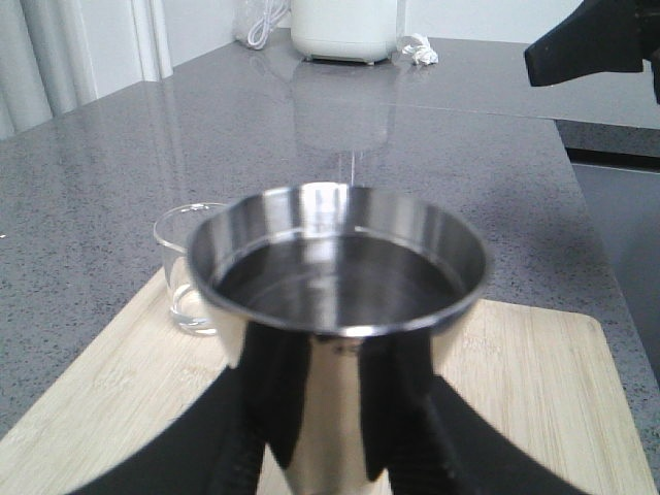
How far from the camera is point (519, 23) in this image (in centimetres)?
119.1

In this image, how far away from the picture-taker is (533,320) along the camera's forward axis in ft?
1.011

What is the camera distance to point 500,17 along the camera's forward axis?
3.910ft

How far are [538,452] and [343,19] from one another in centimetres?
83.5

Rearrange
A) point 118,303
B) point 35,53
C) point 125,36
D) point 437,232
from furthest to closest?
1. point 125,36
2. point 35,53
3. point 118,303
4. point 437,232

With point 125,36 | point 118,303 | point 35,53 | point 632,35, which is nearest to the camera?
point 632,35

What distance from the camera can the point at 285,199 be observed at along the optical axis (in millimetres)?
98

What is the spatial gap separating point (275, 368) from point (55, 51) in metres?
0.726

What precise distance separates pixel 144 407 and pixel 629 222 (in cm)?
72.7

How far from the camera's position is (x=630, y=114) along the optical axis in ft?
2.427

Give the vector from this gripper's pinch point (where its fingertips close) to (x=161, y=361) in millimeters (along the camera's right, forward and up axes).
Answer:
(-89, 152, -38)

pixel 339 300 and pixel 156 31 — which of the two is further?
pixel 156 31

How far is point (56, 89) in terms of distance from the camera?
26.64 inches

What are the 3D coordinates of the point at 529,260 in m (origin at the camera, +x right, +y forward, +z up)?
(0.155, 0.398, -0.026)

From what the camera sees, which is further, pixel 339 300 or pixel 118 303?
pixel 118 303

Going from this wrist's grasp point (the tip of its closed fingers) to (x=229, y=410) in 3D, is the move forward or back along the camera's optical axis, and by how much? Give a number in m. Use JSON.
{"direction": "back", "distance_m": 0.036}

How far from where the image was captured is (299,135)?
0.631 metres

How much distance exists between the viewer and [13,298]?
34.0 centimetres

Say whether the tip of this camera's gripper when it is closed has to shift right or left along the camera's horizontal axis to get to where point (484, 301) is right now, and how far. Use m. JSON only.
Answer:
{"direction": "right", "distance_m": 0.097}

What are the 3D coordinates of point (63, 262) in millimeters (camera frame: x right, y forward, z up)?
(-196, 377, -26)

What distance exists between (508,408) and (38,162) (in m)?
0.509

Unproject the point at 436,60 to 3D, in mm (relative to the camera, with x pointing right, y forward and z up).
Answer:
(208, 1000, 326)

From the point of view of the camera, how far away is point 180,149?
0.581 meters

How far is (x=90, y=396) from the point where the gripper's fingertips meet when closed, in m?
0.181

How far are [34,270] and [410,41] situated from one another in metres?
0.853

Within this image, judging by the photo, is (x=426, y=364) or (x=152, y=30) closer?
(x=426, y=364)

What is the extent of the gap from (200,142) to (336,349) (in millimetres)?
569
